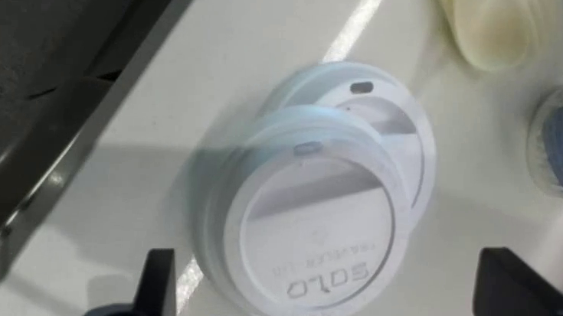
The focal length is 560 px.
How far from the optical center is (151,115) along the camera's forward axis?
0.687 feet

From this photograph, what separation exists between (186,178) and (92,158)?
3.8cm

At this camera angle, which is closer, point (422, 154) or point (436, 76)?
point (422, 154)

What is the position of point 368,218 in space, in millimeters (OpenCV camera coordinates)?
(33, 24, 220)

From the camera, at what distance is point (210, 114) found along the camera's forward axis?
22.1 centimetres

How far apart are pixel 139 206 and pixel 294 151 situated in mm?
63

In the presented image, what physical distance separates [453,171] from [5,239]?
20.7 cm

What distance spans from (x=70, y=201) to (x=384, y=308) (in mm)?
159

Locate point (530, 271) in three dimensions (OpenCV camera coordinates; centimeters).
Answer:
(6.1, 2.8, 14.5)

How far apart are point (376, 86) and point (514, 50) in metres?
0.080

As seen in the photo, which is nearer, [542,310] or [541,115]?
[542,310]

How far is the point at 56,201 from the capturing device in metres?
0.195

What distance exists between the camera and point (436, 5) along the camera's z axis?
0.269 m

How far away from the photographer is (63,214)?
196 millimetres

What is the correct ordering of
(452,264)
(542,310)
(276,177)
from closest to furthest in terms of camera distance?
(542,310) → (276,177) → (452,264)

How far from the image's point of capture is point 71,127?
0.256m

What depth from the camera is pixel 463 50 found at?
26.5 centimetres

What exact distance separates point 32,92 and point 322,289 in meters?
0.914

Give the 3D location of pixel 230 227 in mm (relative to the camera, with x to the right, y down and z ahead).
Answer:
(-19, 26, 203)

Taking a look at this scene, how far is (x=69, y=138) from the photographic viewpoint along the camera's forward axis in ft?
0.810

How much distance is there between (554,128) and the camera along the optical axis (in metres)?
0.294

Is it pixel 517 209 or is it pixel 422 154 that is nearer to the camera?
pixel 422 154

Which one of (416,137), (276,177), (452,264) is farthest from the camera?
(452,264)
